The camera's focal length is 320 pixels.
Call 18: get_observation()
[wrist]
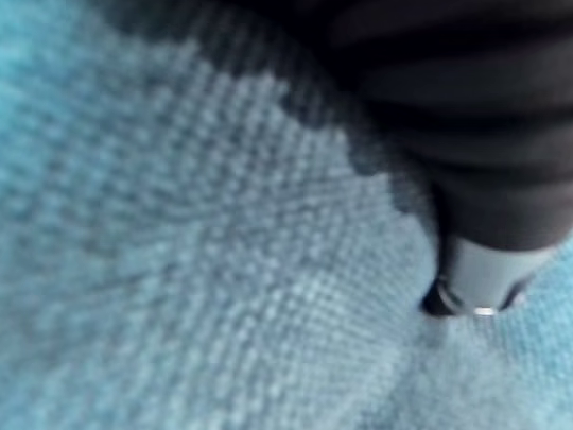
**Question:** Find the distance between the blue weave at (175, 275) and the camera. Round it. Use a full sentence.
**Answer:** The blue weave at (175, 275) is at a depth of 5 cm.

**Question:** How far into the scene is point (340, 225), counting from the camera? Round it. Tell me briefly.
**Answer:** The depth of point (340, 225) is 7 cm.

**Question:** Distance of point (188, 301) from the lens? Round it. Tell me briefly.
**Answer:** Looking through the camera, point (188, 301) is about 5 cm away.

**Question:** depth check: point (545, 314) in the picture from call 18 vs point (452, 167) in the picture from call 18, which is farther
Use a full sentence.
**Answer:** Looking at point (545, 314) in the picture from call 18 and point (452, 167) in the picture from call 18, the one further back is point (545, 314) in the picture from call 18.

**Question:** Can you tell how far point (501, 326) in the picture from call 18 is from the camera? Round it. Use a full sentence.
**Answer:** Along the camera's viewing axis, point (501, 326) in the picture from call 18 is 9 cm out.

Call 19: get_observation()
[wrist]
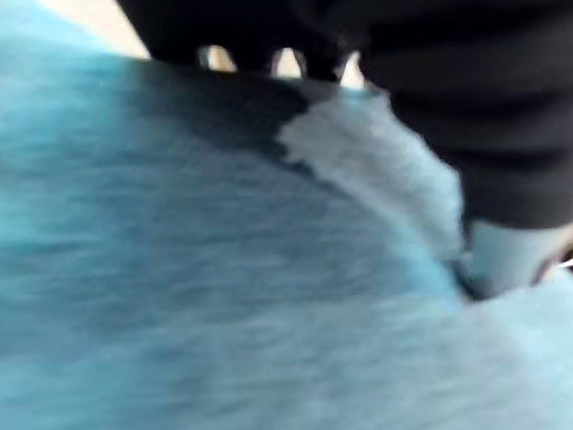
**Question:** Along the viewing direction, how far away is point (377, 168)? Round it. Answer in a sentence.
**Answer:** The distance between the camera and point (377, 168) comes out to 10 cm.

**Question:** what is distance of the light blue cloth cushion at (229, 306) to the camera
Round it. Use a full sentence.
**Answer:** The z-distance from the camera to the light blue cloth cushion at (229, 306) is 7 cm.

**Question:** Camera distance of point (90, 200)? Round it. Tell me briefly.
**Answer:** Looking through the camera, point (90, 200) is about 8 cm away.

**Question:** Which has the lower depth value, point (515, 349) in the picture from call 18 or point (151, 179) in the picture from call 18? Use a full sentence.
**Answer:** Measured from the camera, the closer of point (515, 349) in the picture from call 18 and point (151, 179) in the picture from call 18 is point (151, 179) in the picture from call 18.

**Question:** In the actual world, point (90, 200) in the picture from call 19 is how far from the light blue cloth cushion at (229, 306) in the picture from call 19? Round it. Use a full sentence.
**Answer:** The real-world distance between point (90, 200) in the picture from call 19 and the light blue cloth cushion at (229, 306) in the picture from call 19 is approximately 4 cm.

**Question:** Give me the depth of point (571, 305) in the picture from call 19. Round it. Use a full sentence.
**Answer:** Seen from the camera, point (571, 305) in the picture from call 19 lies at a depth of 9 cm.

